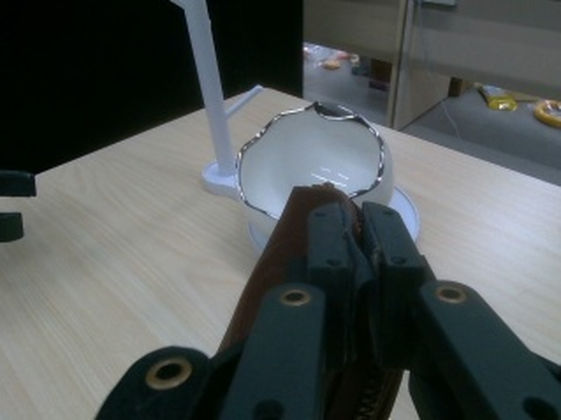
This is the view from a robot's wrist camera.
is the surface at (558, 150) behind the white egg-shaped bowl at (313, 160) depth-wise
Yep
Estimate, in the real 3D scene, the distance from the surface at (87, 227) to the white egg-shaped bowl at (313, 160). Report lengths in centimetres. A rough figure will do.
Around 24 cm
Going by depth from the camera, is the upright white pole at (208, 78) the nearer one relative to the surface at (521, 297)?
Nope
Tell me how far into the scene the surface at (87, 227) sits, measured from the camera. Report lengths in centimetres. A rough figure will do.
Around 41 cm
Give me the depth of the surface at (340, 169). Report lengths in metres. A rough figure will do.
Around 0.33 m
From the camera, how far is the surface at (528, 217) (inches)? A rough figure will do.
Around 15 in
